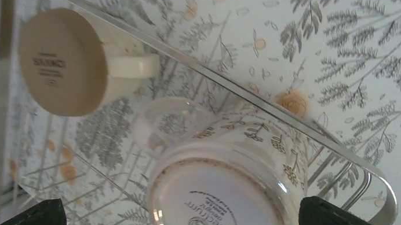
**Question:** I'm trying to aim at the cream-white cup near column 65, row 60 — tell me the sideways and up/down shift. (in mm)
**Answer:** Adjust 91mm left and 31mm up.

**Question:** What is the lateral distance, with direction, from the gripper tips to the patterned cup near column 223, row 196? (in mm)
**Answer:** 22mm right, approximately.

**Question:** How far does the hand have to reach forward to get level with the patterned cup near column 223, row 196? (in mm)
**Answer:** I'd say 26mm.

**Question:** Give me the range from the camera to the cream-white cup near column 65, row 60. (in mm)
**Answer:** The camera is 199mm from the cream-white cup near column 65, row 60.

